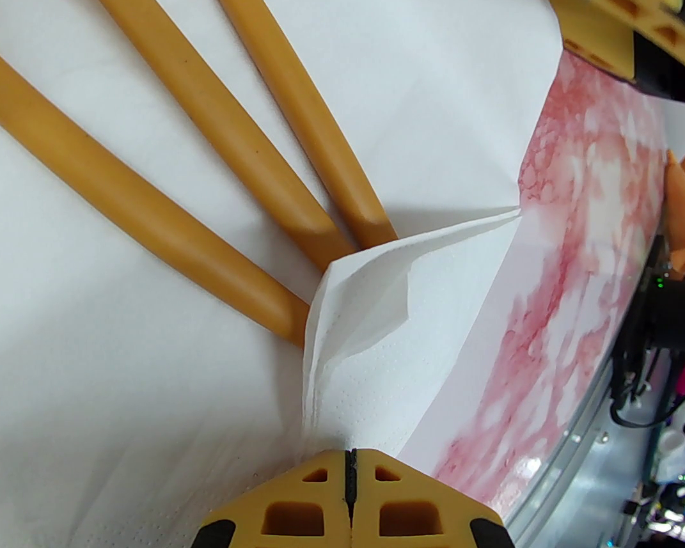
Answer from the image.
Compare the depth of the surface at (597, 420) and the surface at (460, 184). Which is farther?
the surface at (597, 420)
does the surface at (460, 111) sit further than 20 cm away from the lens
no
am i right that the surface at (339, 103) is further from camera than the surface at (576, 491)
no
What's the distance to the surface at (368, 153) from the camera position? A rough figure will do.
approximately 9 cm
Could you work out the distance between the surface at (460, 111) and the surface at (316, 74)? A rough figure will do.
approximately 5 cm
